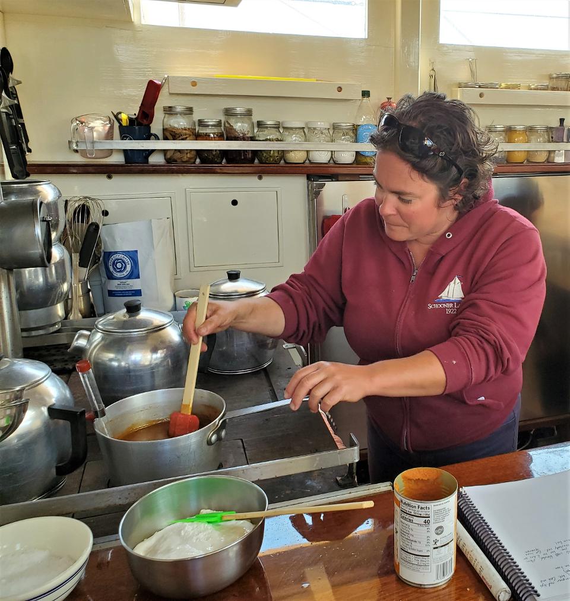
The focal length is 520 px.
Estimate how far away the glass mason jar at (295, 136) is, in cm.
225.2
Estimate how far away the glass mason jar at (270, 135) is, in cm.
223.2
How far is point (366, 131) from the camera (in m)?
2.354
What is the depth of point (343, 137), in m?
2.330
